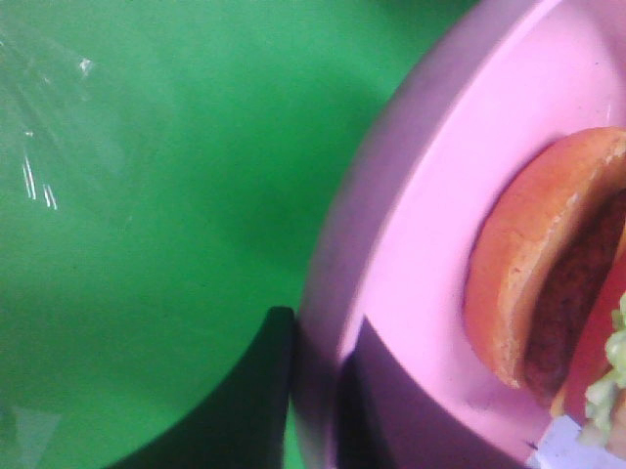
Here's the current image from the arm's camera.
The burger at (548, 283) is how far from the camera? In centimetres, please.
Around 15 centimetres

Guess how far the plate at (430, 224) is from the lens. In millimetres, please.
Around 136 millimetres

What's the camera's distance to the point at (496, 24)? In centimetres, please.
Around 9 centimetres

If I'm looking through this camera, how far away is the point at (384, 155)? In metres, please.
Around 0.09 metres

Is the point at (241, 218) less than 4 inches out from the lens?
No

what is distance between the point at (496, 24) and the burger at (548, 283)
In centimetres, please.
Around 9 centimetres

